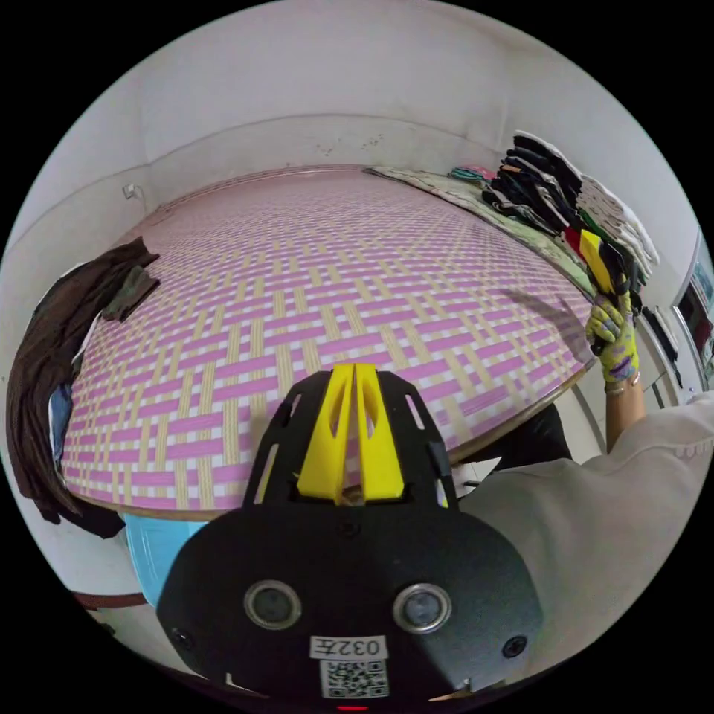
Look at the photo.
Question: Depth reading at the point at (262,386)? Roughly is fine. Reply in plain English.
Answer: Close to 17 centimeters.

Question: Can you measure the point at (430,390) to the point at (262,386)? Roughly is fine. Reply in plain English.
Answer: My estimate is 15 centimeters.

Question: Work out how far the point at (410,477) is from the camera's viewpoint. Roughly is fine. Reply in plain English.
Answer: Looks like 7 centimeters.

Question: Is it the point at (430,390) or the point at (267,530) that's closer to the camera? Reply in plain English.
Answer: The point at (267,530) is closer to the camera.

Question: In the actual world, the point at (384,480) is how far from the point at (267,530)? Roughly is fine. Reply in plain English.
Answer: It's about 4 centimeters.

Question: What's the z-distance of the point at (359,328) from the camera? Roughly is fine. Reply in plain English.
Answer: That's 22 centimeters.

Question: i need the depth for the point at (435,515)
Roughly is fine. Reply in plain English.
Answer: Somewhere near 5 centimeters.

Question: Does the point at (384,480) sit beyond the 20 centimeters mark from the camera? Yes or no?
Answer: No.

